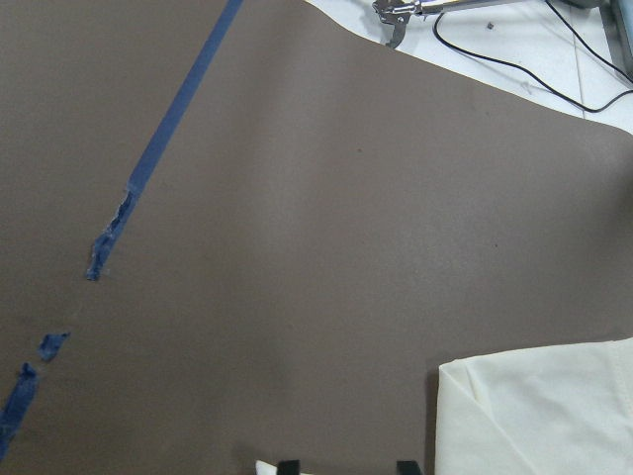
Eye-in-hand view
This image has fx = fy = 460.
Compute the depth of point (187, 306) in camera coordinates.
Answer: about 23.6cm
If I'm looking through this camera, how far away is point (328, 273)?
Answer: about 26.5cm
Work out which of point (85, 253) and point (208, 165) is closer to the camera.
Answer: point (85, 253)
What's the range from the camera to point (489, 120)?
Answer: about 36.3cm
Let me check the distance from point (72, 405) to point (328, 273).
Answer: about 14.1cm
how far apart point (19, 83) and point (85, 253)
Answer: about 12.3cm
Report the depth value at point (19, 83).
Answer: about 27.3cm
